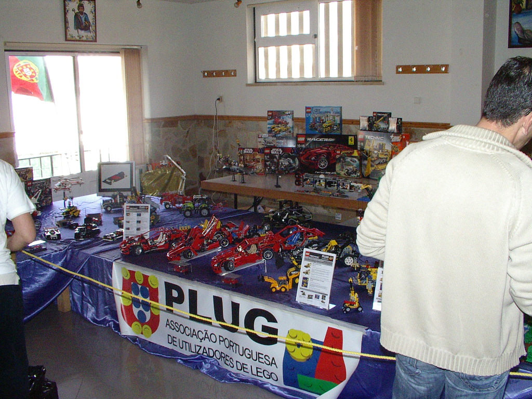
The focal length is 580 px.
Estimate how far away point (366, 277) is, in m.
3.265
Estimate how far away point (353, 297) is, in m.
2.950
